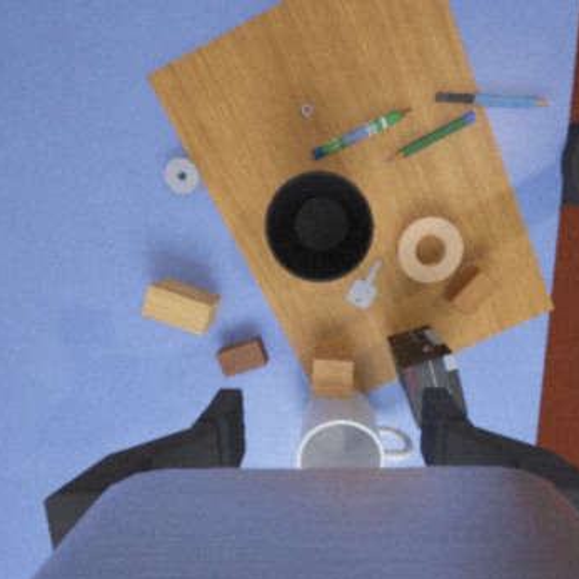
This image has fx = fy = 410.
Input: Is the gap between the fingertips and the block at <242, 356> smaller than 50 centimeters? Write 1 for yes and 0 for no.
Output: 1
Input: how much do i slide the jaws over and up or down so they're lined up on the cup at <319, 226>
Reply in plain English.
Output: In the wrist camera view, aligning the jaws with the cup at <319, 226> takes a move of 1.4 centimeters left and 6.4 centimeters up.
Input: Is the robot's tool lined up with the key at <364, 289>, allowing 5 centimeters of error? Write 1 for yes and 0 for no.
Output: 1
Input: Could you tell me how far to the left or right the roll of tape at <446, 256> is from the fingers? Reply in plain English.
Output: Measured left/right from the fingertips, the roll of tape at <446, 256> sits 11.5 centimeters right.
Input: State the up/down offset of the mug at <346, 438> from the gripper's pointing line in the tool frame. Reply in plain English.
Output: The vertical component of the mug at <346, 438>'s offset from the gripper axis, in the wrist image, is 17.8 centimeters down.
